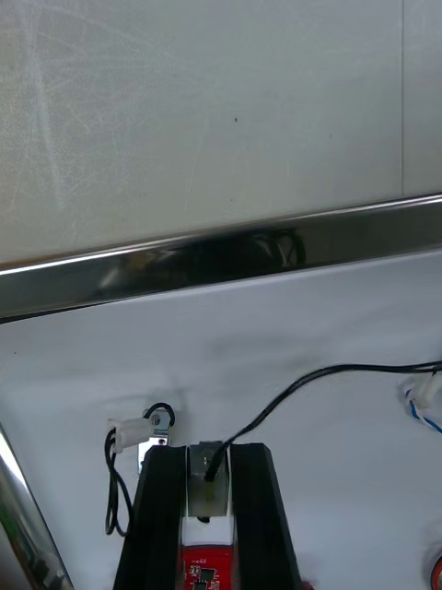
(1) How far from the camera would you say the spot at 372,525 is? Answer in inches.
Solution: 5.8 in
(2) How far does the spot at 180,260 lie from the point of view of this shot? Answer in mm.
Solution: 79 mm
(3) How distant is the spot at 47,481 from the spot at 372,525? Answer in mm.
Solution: 132 mm
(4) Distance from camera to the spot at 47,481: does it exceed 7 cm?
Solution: Yes
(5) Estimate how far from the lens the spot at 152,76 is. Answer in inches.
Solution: 3.7 in
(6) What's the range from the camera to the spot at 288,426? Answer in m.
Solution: 0.129 m
